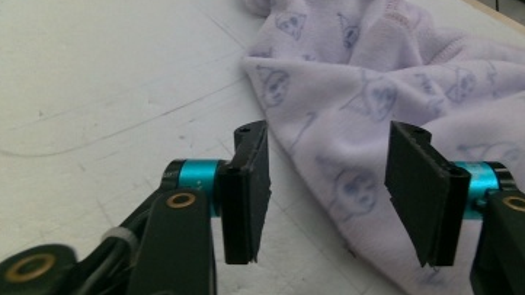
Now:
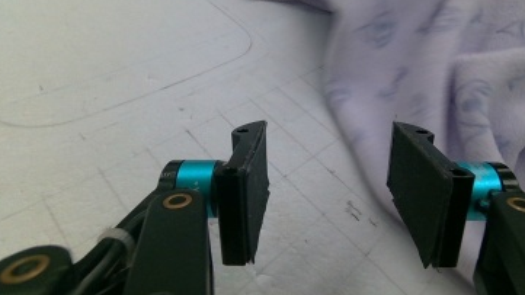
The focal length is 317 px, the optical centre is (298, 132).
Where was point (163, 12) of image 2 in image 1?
[164, 30]
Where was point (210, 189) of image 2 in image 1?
on the gripper
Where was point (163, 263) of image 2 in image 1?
on the gripper
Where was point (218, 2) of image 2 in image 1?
[220, 19]
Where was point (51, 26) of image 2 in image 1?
[51, 45]
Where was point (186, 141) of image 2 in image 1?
hidden
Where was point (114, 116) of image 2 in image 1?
[114, 145]
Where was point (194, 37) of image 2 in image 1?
[195, 57]
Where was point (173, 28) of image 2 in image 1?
[175, 48]
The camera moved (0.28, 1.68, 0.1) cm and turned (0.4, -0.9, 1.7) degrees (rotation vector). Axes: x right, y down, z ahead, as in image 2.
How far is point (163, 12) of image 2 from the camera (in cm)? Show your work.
Match in image 1: (164, 30)
Lens distortion: small
Without the rotation = (164, 30) rotated by (-0.4, 0.9, -1.7) degrees = (167, 37)
Parallax in y = 37 − 12 = 25 px
Pixels from centre = 37 − 132 = -95 px
Depth = (focal length × move down − pixels from centre × move ahead) / parallax = (317 × 1.68 − (-95) × 0.1) / 25 = (532.56 − (-9.5)) / 25 = 542.06 / 25 = 21.7 cm
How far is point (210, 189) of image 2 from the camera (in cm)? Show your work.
Match in image 1: it moves with the camera, so can't triangulate
Depth ≈ 7.8 cm
